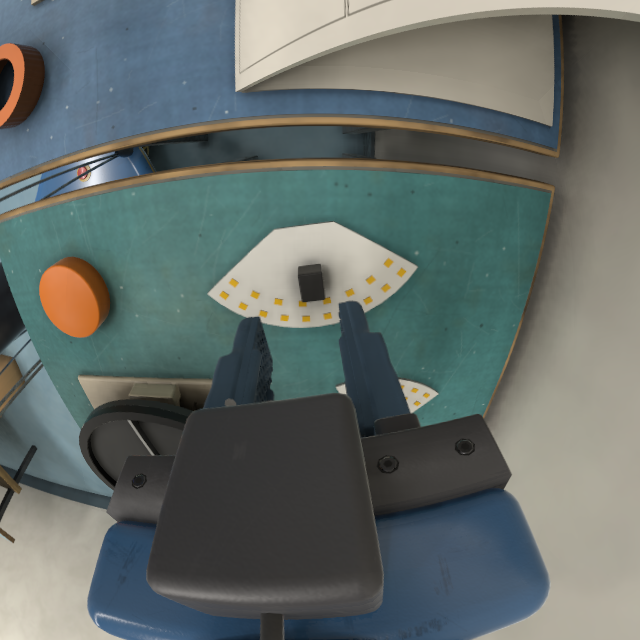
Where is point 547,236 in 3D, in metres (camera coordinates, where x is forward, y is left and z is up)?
(0.205, -0.178, 0.065)

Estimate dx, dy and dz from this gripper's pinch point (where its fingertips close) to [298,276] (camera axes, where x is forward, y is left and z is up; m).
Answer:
(0.021, 0.004, 0.031)

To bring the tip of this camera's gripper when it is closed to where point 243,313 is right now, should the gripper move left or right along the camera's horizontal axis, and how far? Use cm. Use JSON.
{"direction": "left", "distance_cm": 4.1}

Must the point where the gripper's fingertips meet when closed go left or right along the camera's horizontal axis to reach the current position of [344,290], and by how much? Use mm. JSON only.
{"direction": "right", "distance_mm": 23}

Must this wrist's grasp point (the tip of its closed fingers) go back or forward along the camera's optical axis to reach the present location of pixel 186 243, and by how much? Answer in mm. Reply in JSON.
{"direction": "forward", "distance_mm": 23}

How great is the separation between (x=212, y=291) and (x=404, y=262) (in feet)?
0.396

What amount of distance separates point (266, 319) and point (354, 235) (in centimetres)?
7.8

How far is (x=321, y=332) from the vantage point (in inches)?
8.62

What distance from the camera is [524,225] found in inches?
7.19

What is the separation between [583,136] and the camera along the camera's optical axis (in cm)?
14.3

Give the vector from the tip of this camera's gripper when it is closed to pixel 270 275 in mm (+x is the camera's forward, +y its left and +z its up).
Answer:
(34, 22, 33)

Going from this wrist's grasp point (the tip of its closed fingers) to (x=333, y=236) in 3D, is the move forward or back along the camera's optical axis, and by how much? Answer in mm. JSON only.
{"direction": "forward", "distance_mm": 24}

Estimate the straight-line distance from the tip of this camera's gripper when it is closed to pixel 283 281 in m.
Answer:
0.050

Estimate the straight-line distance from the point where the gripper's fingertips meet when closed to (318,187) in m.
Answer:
0.081

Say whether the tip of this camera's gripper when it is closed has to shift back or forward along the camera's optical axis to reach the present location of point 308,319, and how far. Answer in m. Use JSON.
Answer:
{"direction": "forward", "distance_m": 0.051}

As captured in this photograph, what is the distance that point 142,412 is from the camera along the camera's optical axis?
7.54 inches

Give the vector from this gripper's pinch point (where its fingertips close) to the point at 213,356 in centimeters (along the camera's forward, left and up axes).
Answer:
(6.8, 6.9, -2.0)

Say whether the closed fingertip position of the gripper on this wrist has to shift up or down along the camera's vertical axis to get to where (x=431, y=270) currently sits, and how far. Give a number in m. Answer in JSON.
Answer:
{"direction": "up", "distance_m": 0.038}

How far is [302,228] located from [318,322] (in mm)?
63

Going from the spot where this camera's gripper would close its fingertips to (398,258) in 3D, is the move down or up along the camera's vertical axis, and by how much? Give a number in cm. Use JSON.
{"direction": "up", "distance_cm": 4.4}
